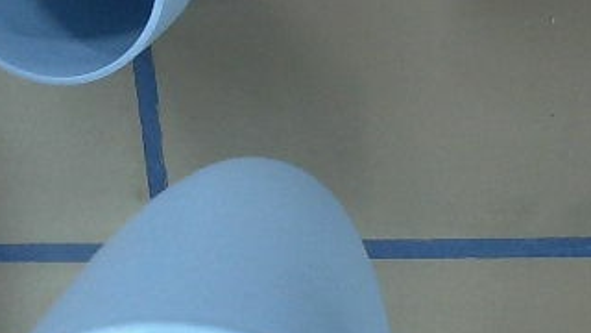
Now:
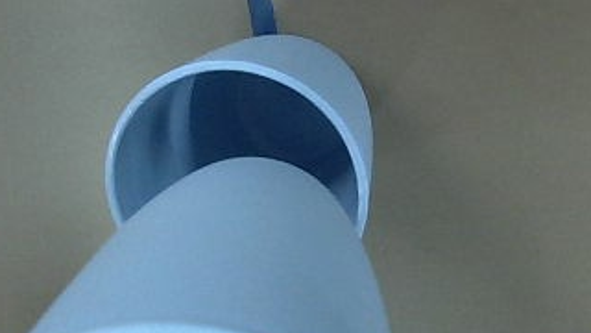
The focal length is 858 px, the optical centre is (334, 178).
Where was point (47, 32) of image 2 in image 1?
out of view
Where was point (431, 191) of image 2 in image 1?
[267, 39]
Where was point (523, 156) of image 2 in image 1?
[352, 10]
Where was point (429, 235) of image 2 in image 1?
[264, 83]
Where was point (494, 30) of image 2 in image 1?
out of view
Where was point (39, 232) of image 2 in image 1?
out of view
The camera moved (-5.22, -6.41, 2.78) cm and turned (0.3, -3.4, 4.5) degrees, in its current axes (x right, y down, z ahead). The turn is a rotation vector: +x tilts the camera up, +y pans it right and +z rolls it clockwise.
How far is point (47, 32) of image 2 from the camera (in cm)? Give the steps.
In image 1: out of view, so can't triangulate
Estimated depth: about 35.9 cm
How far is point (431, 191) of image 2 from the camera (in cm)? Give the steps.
In image 1: (267, 39)
Lens distortion: small
Corrected for the turn = (267, 39) rotated by (-0.3, 3.4, -4.5) degrees = (308, 48)
Disparity in y = 48 - 191 = -143 px
Pixels from centre = 48 - 178 = -130 px
Depth = (focal length * move down - pixels from centre * move ahead) / disparity = (858 * (-6.41) - (-130) * 2.78) / (-143) = (-5499.78 - (-361.4)) / (-143) = -5138.38 / (-143) = 35.9 cm
